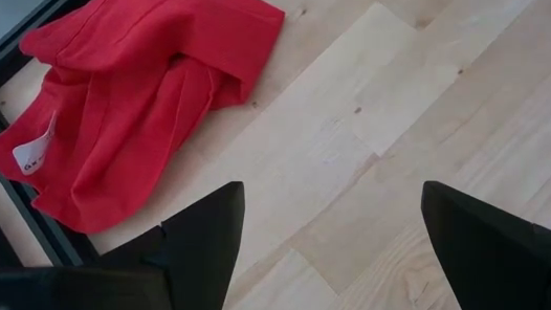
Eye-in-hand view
### I need to know whether the small white label near (x=36, y=148) is less than 10 cm from the hand's fingertips.
nope

### how far away is the red cloth near (x=125, y=85) from the camera in this shot
Give it in centimetres.
~26.5 cm

### Where is the red cloth near (x=125, y=85) left-right relative to the gripper fingers, and how far, in centimetres?
left: 15.2 cm

### For alignment with the red cloth near (x=125, y=85), how much vertical motion in the tool frame does the gripper need, in centimetres?
up: 0.6 cm

